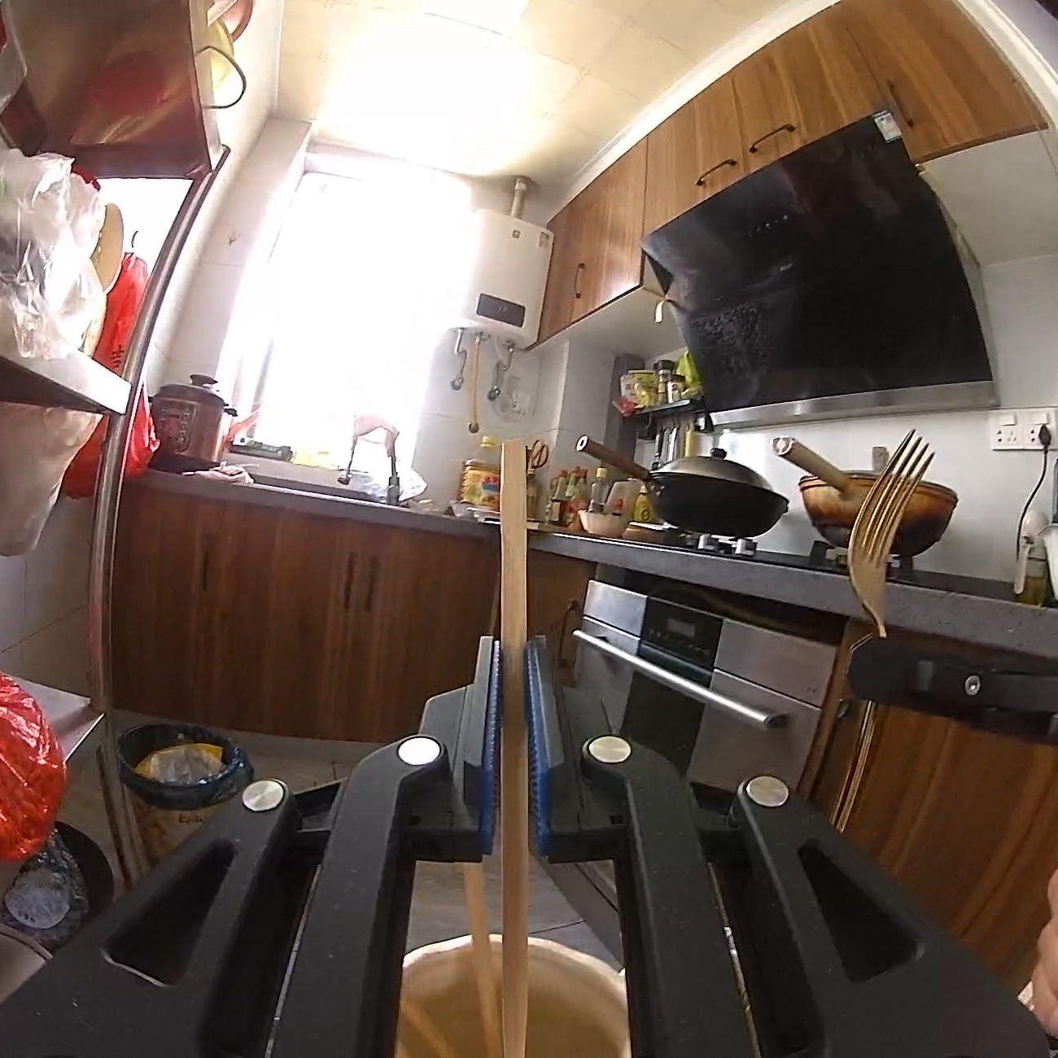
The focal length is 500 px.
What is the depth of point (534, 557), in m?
1.29
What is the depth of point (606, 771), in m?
0.07
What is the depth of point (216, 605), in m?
1.17
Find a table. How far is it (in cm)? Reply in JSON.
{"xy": [801, 583], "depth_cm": 53.2}
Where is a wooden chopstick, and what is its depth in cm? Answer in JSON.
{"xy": [513, 587], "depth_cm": 13.1}
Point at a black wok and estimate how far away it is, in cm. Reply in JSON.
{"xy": [715, 493], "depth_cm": 99.4}
